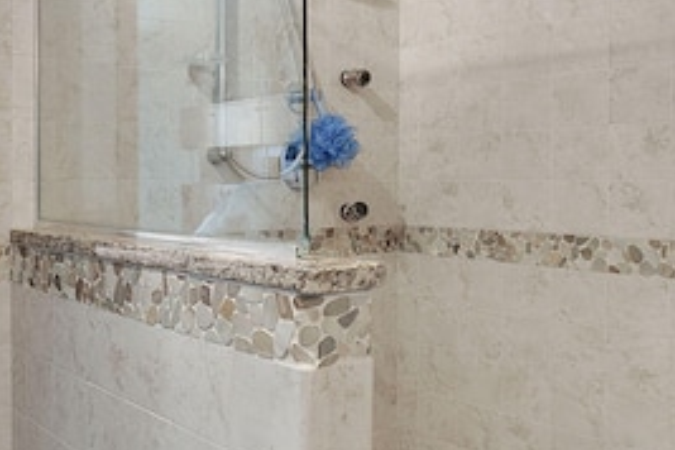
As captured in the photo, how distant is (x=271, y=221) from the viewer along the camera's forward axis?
1185 millimetres

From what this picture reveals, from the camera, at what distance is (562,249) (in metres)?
2.42

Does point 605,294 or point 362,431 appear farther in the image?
point 605,294

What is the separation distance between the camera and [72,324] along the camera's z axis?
1503 mm

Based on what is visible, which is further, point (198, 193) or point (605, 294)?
point (605, 294)

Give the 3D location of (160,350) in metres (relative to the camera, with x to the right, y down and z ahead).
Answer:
(-0.33, 0.23, 1.27)

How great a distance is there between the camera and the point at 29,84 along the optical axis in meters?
1.72

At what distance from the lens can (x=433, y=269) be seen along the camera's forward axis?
2744 millimetres

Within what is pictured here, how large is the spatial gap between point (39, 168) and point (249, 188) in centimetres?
79

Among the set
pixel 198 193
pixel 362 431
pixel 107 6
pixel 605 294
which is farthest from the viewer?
pixel 605 294

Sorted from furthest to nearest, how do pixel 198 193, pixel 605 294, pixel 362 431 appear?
pixel 605 294 → pixel 198 193 → pixel 362 431

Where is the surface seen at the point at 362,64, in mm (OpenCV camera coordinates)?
(72, -588, 2663)

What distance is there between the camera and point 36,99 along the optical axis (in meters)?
1.73

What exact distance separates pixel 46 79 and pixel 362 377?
1.17 metres

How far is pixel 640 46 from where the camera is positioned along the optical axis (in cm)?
224

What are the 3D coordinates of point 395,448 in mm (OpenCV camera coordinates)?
(188, 836, 2830)

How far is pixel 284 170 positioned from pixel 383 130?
161cm

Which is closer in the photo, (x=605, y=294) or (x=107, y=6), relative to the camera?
(x=107, y=6)

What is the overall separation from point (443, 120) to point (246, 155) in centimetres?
152

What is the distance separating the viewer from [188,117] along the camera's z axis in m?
1.41

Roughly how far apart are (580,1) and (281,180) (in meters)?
1.55

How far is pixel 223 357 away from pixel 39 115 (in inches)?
38.5

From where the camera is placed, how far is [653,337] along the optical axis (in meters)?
2.26
